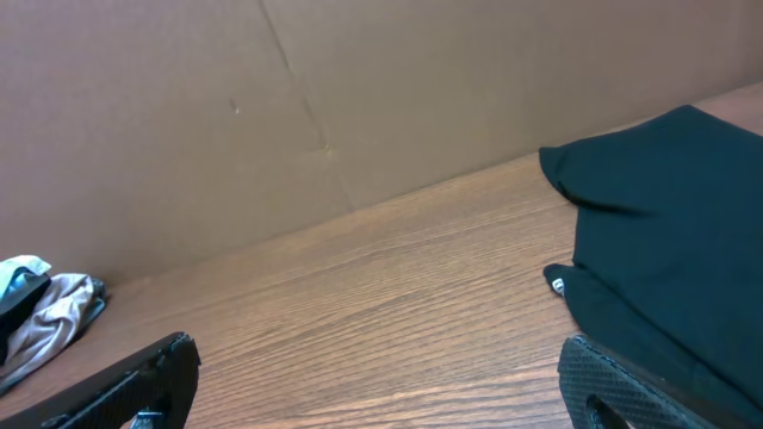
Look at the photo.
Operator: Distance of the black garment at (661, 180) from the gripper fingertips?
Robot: 42.6 cm
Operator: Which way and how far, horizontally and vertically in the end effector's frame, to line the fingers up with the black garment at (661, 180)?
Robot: right: 29.1 cm, down: 6.3 cm
